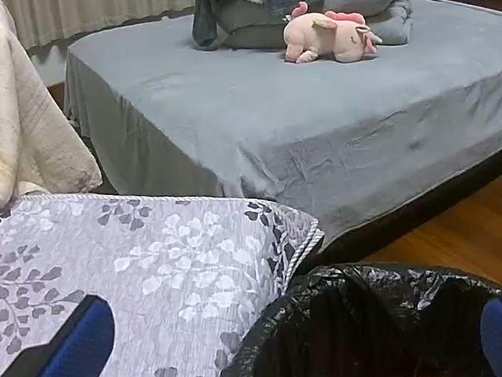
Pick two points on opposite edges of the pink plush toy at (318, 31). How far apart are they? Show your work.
Physical size ≈ 27.9 cm
Opposite edges: (283, 31), (371, 31)
Size in the image = 371 − 283 = 88 px
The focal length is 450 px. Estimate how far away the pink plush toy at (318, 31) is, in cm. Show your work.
Depth = focal length × physical size / size in the image = 450 × 27.9 / 88 = 142.7 cm
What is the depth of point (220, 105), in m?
1.056
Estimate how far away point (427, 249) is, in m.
1.285
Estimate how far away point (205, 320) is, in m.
0.447
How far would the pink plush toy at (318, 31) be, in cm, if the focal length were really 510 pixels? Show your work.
Depth = focal length × physical size / size in the image = 510 × 27.9 / 88 = 161.7 cm
